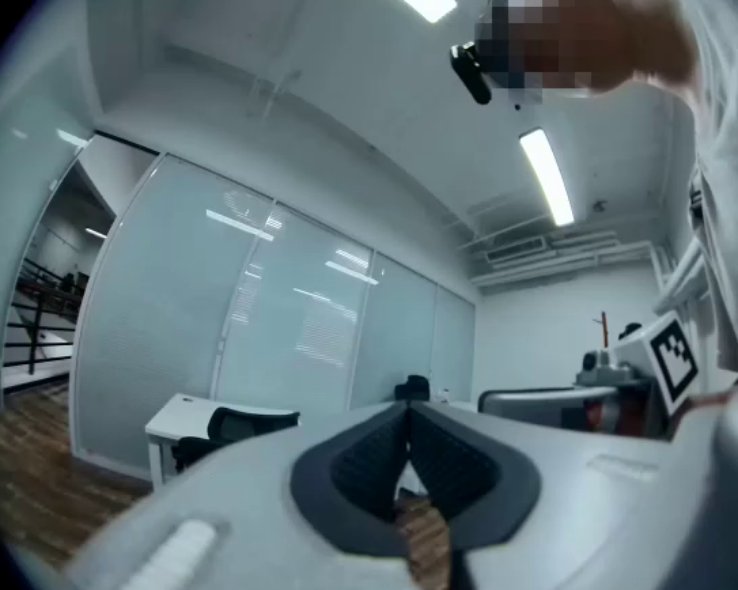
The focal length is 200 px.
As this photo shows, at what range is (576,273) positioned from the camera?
7.598 ft

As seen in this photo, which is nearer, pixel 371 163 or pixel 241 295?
pixel 241 295

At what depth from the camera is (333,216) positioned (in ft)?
7.374

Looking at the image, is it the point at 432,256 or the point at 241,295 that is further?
the point at 432,256

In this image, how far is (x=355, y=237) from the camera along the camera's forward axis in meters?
2.360

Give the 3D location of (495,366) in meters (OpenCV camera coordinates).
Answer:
(2.153, 1.232, 3.004)

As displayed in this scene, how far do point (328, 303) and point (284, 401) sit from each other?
1044 mm

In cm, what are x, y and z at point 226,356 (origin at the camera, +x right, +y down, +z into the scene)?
(-122.7, 51.0, 155.7)

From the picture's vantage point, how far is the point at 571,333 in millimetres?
2188

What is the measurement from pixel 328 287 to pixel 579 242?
351.9 centimetres

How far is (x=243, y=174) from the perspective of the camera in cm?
174.4

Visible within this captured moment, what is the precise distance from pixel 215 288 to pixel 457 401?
3548mm

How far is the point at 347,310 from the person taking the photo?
221.8 centimetres

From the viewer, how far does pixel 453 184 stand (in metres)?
2.505

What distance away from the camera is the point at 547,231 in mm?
2483

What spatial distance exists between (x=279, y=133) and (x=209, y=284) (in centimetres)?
179.1

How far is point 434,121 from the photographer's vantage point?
70.52 inches

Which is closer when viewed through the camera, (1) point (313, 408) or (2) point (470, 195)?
(1) point (313, 408)

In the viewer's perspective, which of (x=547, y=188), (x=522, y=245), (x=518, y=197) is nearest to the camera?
(x=547, y=188)

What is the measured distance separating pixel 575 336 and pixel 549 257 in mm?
1274

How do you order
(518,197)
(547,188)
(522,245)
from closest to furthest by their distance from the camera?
(547,188), (518,197), (522,245)

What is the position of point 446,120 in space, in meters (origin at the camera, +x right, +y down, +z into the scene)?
(0.771, -1.899, 1.734)
